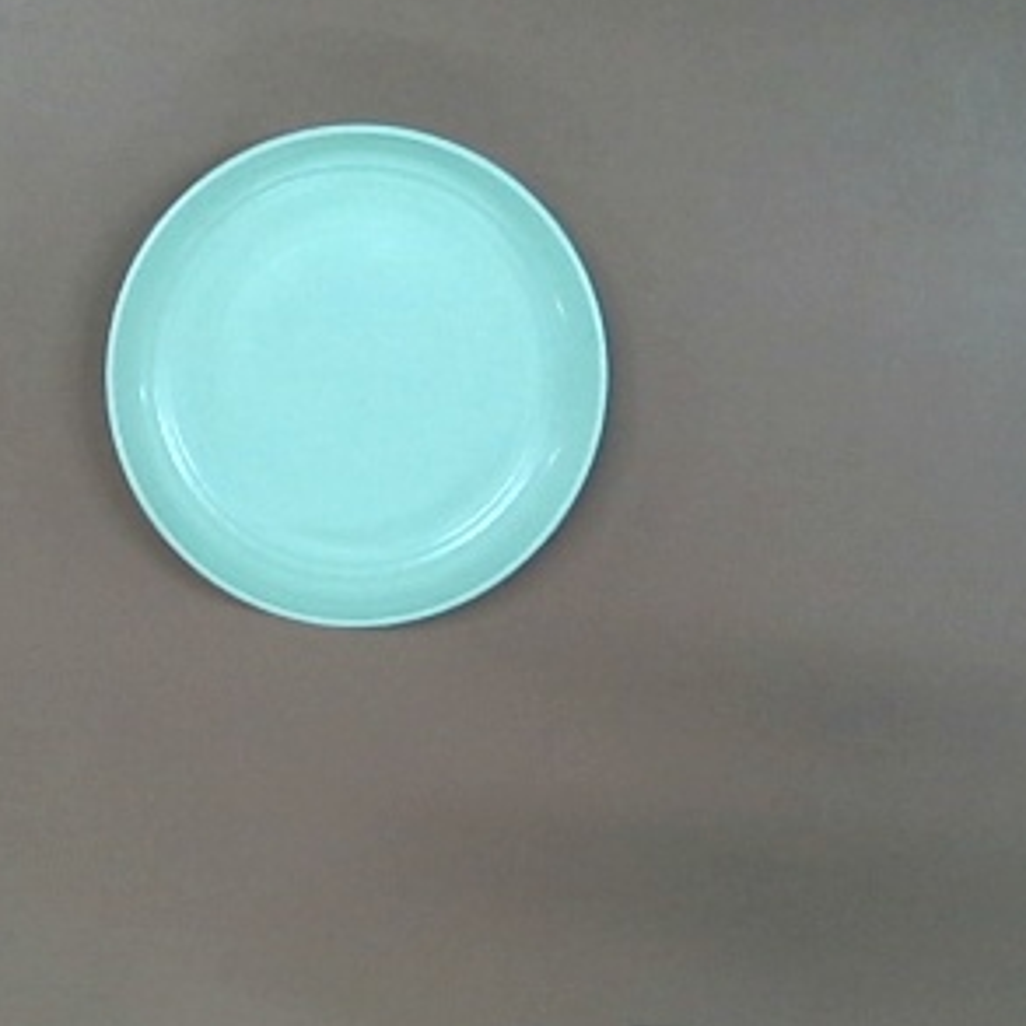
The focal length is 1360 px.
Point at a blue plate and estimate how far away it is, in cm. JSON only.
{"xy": [358, 365], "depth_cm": 55.7}
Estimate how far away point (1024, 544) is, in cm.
57.6
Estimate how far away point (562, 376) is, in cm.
54.8
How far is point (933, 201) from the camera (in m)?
0.545
